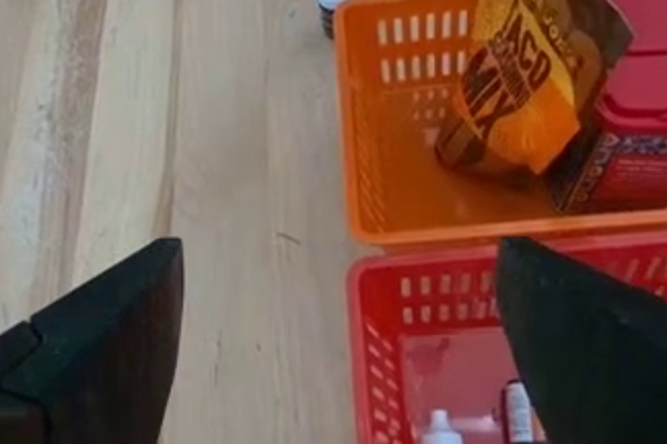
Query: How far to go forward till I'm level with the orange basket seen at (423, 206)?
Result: 17 cm.
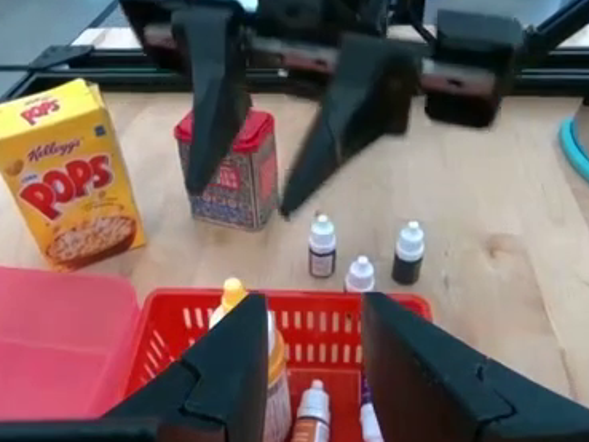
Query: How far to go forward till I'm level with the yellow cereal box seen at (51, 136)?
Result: 21 cm.
